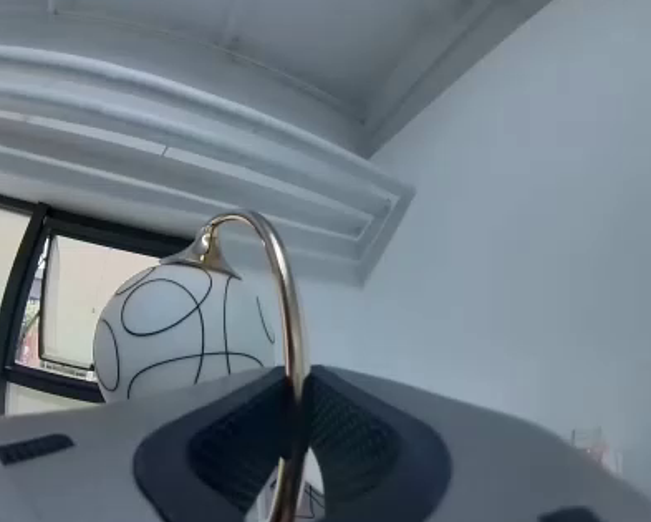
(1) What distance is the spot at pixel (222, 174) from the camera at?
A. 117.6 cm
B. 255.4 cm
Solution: A. 117.6 cm
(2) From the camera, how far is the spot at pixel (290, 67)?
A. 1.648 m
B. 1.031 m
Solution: A. 1.648 m
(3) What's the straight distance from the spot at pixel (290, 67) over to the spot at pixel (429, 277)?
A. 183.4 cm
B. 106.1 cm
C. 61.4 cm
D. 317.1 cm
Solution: A. 183.4 cm
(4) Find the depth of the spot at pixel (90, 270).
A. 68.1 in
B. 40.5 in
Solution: B. 40.5 in
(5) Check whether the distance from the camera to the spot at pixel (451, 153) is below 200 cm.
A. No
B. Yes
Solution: B. Yes
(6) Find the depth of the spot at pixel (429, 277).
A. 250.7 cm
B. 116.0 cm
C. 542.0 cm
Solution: B. 116.0 cm
